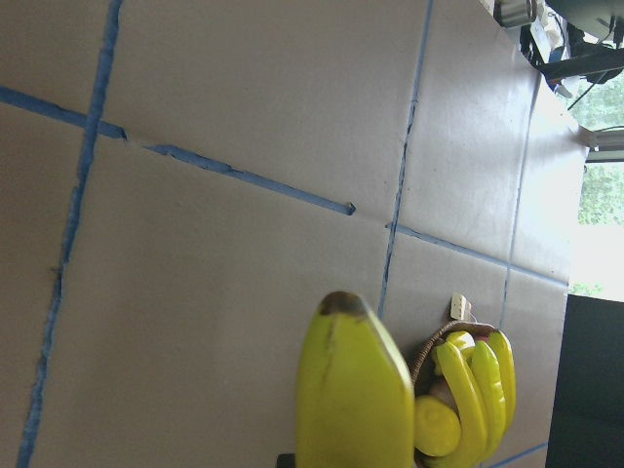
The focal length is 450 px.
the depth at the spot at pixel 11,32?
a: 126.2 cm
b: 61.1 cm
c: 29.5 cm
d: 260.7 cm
c
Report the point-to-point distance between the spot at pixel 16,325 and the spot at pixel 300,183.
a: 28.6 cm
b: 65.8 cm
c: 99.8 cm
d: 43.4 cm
a
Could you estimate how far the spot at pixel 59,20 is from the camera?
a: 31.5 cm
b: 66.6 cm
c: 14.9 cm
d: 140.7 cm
a
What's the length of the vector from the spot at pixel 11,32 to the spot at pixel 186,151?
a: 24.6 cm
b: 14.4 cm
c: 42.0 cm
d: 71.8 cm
b
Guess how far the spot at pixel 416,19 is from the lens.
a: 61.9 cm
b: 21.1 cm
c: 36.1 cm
a
